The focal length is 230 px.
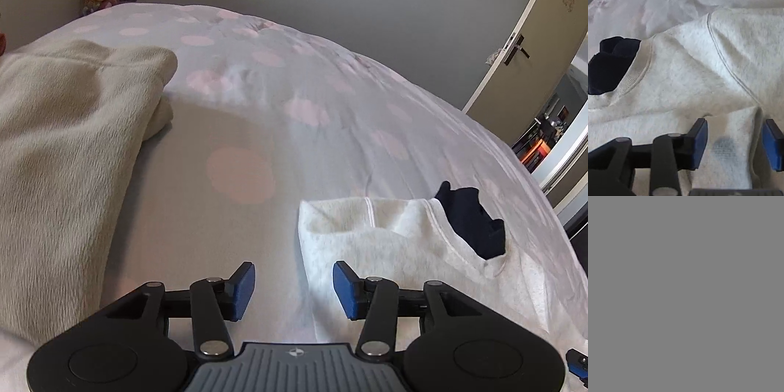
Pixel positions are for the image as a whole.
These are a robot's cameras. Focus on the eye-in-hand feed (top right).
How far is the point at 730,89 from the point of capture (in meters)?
0.236

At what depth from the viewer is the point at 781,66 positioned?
21.0cm

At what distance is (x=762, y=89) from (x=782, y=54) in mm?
41

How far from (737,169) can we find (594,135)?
0.710ft

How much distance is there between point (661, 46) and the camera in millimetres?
335

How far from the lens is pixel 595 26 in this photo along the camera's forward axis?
0.669 metres

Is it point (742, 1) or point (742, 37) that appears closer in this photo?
point (742, 37)

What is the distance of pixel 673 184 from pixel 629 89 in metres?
0.282

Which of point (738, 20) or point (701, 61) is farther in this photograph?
point (701, 61)

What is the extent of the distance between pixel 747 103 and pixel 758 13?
0.359 feet

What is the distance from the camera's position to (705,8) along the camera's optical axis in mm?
373

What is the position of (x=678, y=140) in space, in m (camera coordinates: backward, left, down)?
(-0.102, 0.004, 0.018)

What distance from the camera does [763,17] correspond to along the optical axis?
24.6cm

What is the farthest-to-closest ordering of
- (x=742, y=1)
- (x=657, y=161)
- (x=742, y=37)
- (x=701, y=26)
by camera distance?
(x=742, y=1) → (x=701, y=26) → (x=742, y=37) → (x=657, y=161)

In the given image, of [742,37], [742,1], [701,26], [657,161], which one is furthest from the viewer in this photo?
[742,1]

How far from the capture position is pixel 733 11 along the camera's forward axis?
0.269m

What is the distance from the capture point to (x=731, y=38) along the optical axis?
25.6 centimetres

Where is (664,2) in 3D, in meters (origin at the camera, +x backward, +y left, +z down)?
(-0.482, 0.051, -0.199)

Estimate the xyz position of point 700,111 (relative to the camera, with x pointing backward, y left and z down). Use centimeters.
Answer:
(-24.0, -1.5, 1.4)

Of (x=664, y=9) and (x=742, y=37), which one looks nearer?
(x=742, y=37)

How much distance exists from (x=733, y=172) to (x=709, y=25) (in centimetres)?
18.6

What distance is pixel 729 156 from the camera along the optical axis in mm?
157

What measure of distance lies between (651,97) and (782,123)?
17.8cm
